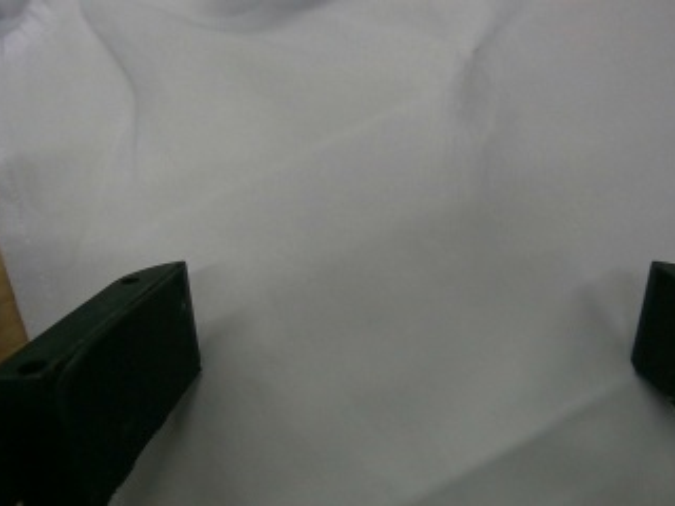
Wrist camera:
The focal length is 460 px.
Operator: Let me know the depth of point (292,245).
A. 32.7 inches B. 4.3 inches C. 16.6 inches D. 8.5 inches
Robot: B
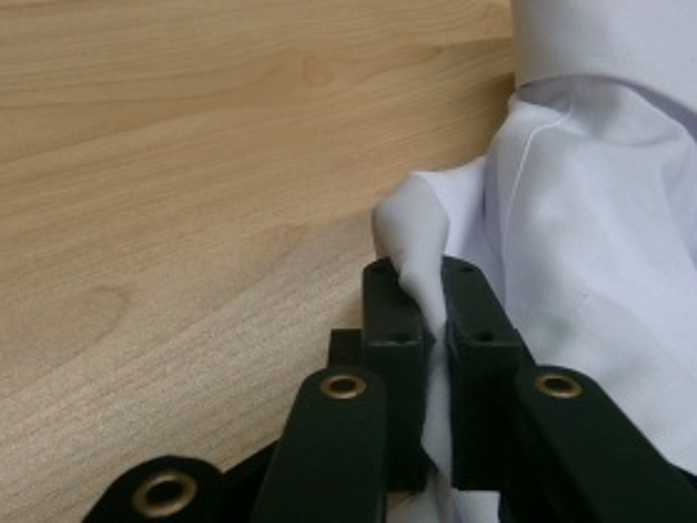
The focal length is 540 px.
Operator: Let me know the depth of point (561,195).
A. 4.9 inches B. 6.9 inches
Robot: A
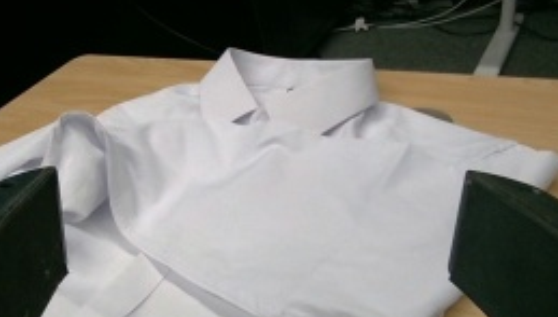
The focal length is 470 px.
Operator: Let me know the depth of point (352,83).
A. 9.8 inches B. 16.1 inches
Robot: B
